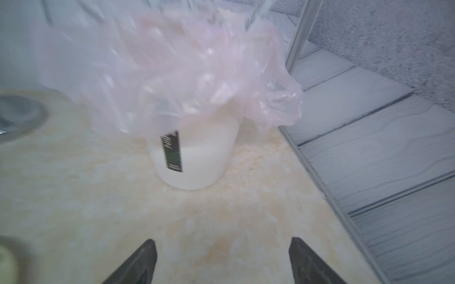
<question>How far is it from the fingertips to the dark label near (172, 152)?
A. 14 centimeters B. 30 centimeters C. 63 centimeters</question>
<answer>A. 14 centimeters</answer>
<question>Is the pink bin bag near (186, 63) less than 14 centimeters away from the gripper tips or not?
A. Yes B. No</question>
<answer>A. Yes</answer>
